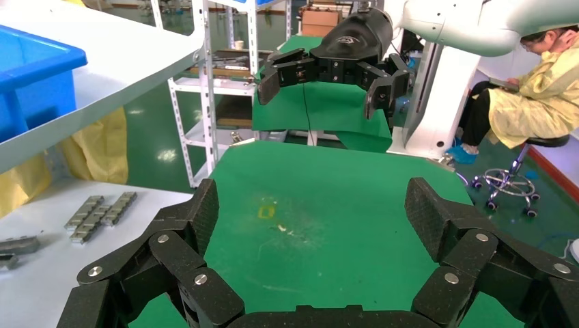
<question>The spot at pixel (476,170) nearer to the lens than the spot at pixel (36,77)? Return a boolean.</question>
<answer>false</answer>
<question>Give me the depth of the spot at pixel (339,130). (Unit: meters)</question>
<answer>1.36 metres</answer>
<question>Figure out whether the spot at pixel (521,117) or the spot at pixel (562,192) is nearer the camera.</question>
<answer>the spot at pixel (521,117)</answer>
